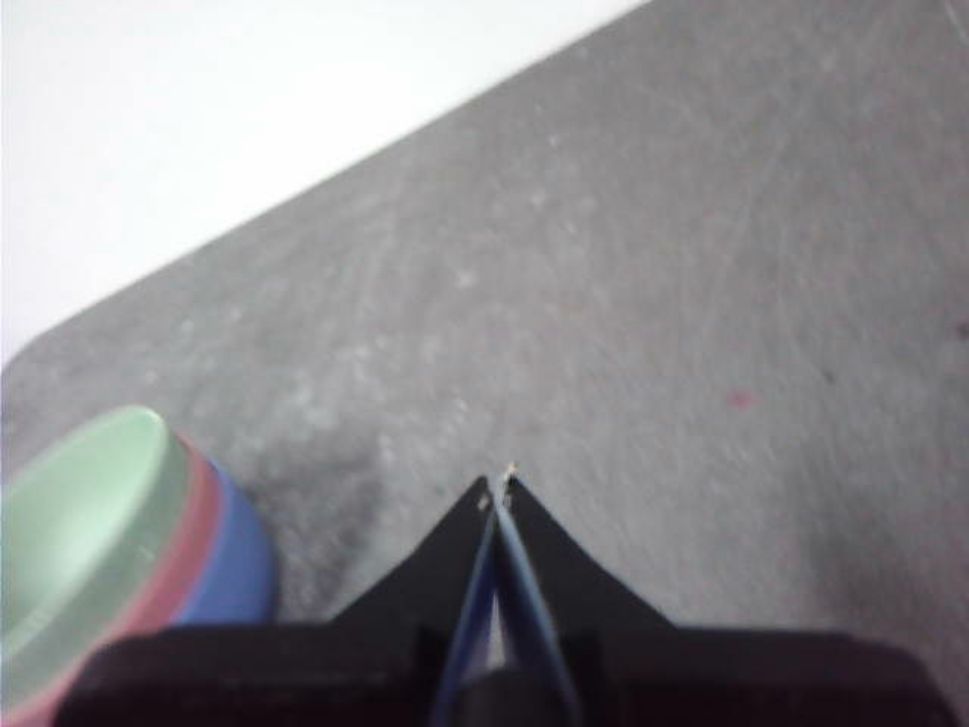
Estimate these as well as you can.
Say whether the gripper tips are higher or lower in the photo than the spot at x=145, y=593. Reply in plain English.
The gripper tips are higher in the photo.
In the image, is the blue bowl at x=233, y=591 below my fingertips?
Yes.
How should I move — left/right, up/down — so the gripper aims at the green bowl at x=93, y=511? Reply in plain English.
0.224 meters to the left and 0.143 meters down to line up with the green bowl at x=93, y=511.
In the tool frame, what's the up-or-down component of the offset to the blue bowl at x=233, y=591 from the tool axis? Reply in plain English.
Just 0.139 meters down.
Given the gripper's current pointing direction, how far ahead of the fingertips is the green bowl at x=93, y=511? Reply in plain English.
Around 0.211 meters forward.
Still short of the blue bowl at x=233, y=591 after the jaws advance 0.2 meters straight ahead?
no
